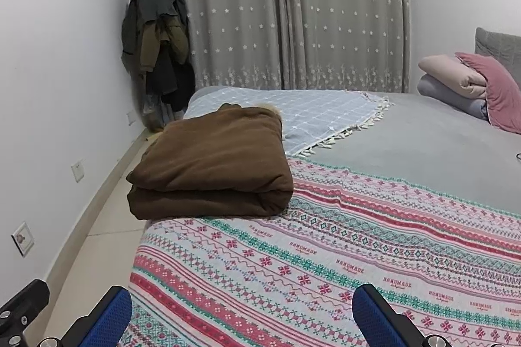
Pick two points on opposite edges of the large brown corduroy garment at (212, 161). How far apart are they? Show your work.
Actual size ≈ 24.9 cm
Edges: (140, 163), (286, 159)
Size in the image = sqrt((286 - 140)^2 + (163 - 159)^2) = 146 px
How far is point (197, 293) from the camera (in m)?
0.305
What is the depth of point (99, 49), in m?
1.246
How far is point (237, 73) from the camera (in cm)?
208.2
